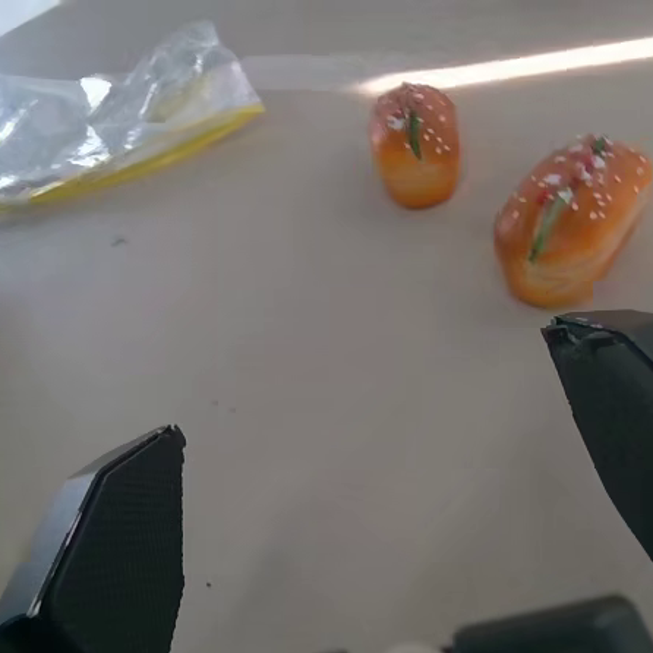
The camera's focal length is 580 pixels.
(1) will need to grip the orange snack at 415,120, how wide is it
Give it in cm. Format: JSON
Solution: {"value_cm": 4.1}
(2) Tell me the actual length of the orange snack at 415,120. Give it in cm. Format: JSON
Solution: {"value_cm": 6.3}
